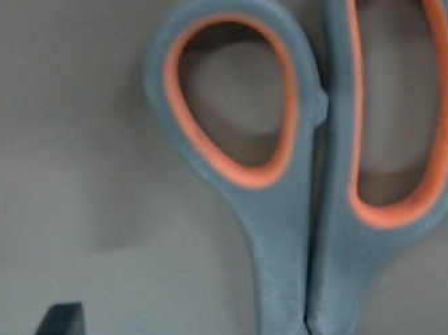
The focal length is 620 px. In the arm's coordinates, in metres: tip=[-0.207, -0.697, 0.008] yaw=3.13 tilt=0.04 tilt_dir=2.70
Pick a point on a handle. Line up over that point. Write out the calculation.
Handle: pixel (360, 236)
Where the gripper would land: (270, 312)
Offset right in the image ≈ 0.023 m
Offset up in the image ≈ 0.019 m
Image right, in the arm's axes = (cos(yaw), sin(yaw)) = (cos(3.13), sin(3.13)) = (-1.000, 0.012)
Image up, in the arm's axes = (-sin(yaw), cos(yaw)) = (-0.012, -1.000)
Move = offset right · image right + offset up · image up = 0.023 · (-1.000, 0.012) + 0.019 · (-0.012, -1.000) = (-0.023, -0.019) m
Target = tip + move = (-0.207, -0.697) + (-0.023, -0.019) = (-0.230, -0.716) m
Distance to move = √((-0.023)² + (-0.019)²) = 0.030 m
Already lined up (within 0.02 m)? 0.030 ≥ 0.02, so no
